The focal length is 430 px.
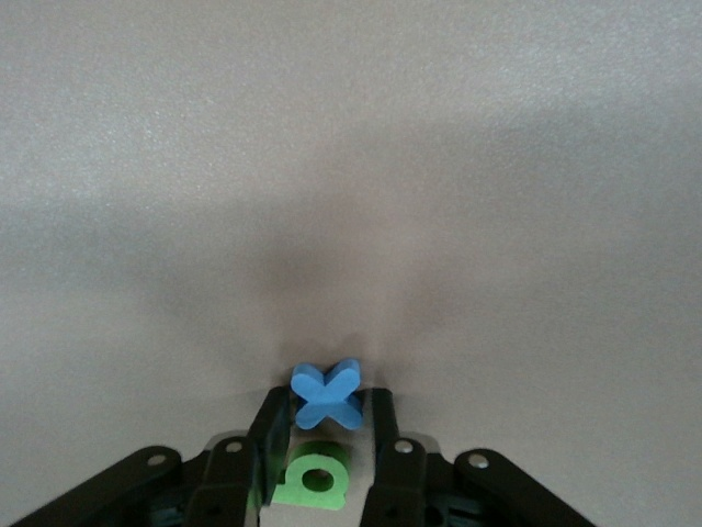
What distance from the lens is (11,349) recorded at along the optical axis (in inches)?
6.04

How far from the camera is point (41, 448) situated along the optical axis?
16.4 cm

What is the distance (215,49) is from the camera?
0.416 feet

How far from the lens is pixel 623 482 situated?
0.163 meters

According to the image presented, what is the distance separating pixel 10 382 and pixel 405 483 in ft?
0.500

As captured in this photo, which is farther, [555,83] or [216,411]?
[216,411]

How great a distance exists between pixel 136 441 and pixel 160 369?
0.111ft

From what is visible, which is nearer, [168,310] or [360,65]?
[360,65]

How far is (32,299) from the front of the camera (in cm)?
14.8

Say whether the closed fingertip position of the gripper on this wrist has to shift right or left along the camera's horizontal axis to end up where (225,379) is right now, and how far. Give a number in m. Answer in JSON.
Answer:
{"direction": "left", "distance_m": 0.037}

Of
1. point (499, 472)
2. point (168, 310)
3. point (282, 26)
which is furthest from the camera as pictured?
point (168, 310)

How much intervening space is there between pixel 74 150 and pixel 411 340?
0.419 feet

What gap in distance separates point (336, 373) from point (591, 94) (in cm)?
12.0

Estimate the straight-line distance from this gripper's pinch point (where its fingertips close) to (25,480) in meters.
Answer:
0.122

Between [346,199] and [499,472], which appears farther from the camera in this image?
[346,199]

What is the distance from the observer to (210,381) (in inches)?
6.12

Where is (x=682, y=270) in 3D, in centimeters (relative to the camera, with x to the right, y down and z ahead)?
(11.0, 0.1, 14.1)

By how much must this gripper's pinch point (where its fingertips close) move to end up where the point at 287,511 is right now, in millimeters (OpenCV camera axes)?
(-16, 35, 5)

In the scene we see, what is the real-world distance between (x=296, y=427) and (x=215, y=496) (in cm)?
7.1

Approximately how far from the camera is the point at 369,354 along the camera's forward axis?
0.151 metres

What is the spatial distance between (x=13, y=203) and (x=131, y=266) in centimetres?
4.2

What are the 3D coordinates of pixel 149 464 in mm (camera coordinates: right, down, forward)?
(-52, 50, 107)

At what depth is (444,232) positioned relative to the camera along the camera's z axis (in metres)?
0.140

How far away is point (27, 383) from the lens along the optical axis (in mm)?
157

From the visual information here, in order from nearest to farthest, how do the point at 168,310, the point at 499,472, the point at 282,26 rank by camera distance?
the point at 499,472, the point at 282,26, the point at 168,310

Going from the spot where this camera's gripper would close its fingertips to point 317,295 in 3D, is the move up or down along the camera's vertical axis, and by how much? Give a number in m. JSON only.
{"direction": "up", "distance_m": 0.053}

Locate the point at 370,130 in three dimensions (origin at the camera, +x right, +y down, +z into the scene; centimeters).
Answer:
(0.5, -4.3, 13.2)
